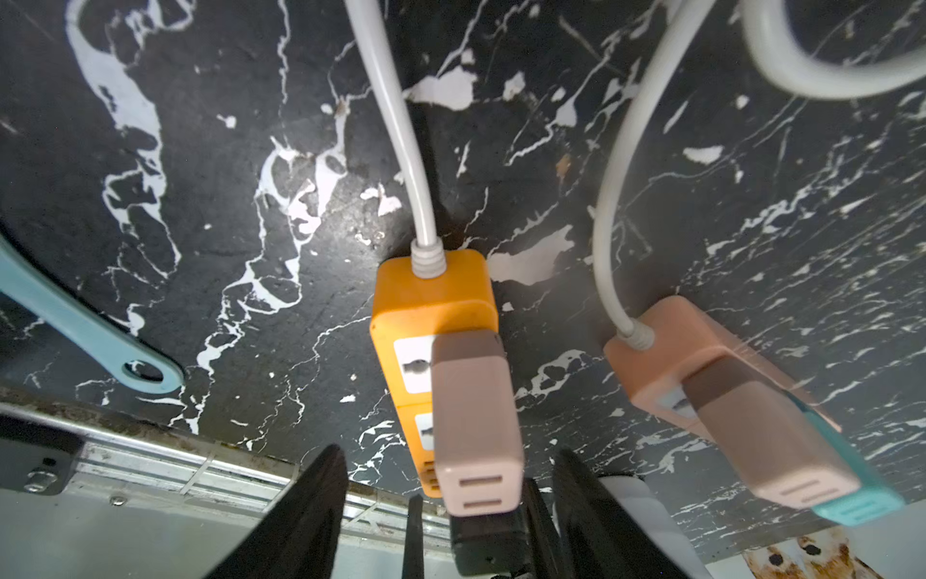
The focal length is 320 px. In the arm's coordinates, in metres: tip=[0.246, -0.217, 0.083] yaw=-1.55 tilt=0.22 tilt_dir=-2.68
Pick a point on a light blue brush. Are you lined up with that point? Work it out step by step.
Light blue brush: at (72, 312)
Where the gripper would land: (453, 467)
Gap right in the image ≈ -0.159 m
Gap up in the image ≈ 0.002 m
Image right, in the arm's axes = (cos(yaw), sin(yaw)) = (cos(-1.55), sin(-1.55)) = (0.021, -1.000)
Image up, in the arm's axes = (-sin(yaw), cos(yaw)) = (1.000, 0.021)
Move = gap right · image right + gap up · image up = -0.159 · (0.021, -1.000) + 0.002 · (1.000, 0.021) = (-0.001, 0.159) m
Goal = tip + move = (0.246, -0.217) + (-0.001, 0.159) = (0.245, -0.058) m
Length of the move = √((-0.001)² + 0.159²) = 0.159 m
Lined up (within 0.02 m)? 0.159 ≥ 0.02, so no
